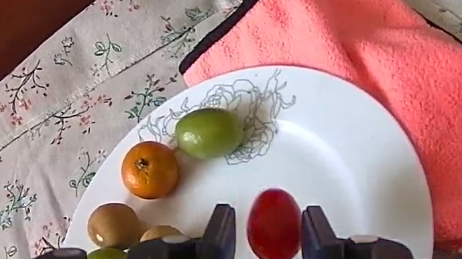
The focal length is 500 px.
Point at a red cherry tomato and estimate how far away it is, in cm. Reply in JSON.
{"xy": [275, 216], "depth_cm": 14.0}
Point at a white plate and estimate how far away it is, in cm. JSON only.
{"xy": [320, 140], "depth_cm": 23.7}
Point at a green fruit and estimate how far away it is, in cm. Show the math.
Position in the image: (208, 131)
Opposite edges: (175, 133), (243, 133)
Apparent size = 243 - 175 = 68 px
Actual size ≈ 3.5 cm
Distance = focal length * actual size / apparent size = 500 * 3.5 / 68 = 25.7 cm
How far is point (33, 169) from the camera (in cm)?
34.6
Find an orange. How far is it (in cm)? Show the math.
Position in the image: (148, 168)
Opposite edges: (149, 141), (149, 199)
Apparent size = 199 - 141 = 58 px
Actual size ≈ 3.1 cm
Distance = focal length * actual size / apparent size = 500 * 3.1 / 58 = 26.7 cm
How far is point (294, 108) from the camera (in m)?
0.25
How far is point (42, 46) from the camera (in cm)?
37.6
